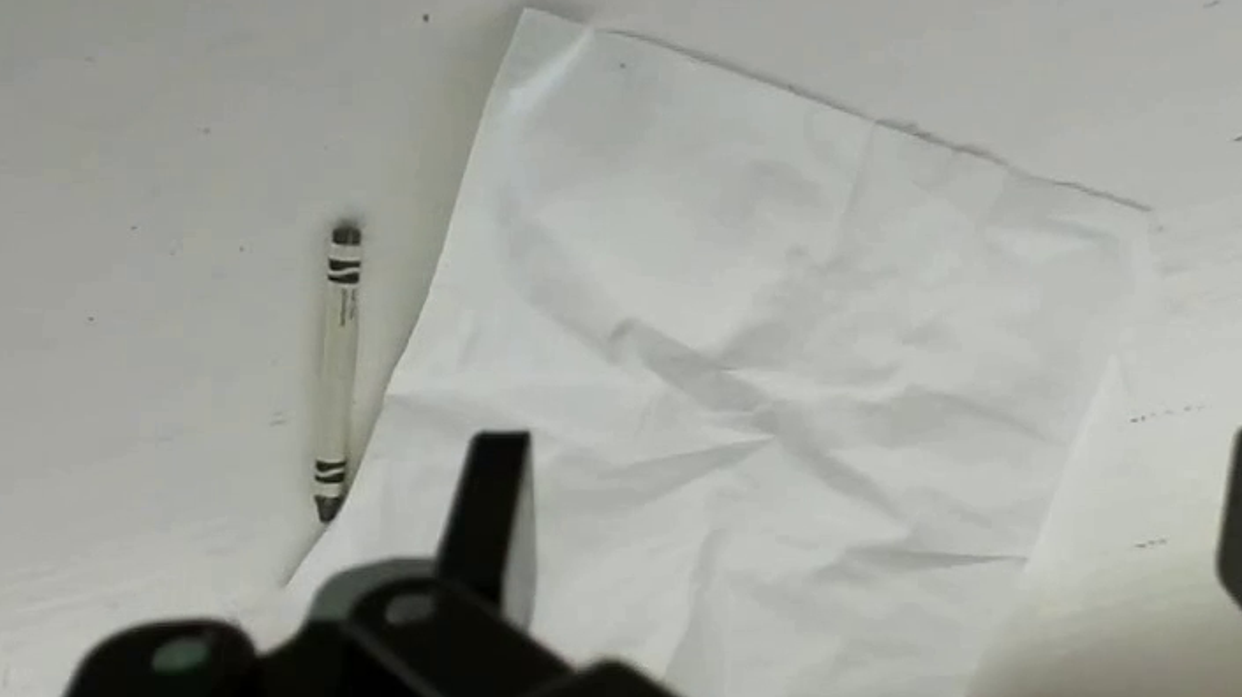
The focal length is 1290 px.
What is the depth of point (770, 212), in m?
0.37
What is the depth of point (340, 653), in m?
0.11
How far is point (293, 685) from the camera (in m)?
0.11
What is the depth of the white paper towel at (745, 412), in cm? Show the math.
Physical span ≈ 19.1 cm
Edges: (425, 304), (1043, 513)
Span in the image = √((1043 − 425)² + (513 − 304)²) = 652 px
Depth = focal length × physical span ÷ span in the image = 1290 × 19.1 ÷ 652 = 37.8 cm
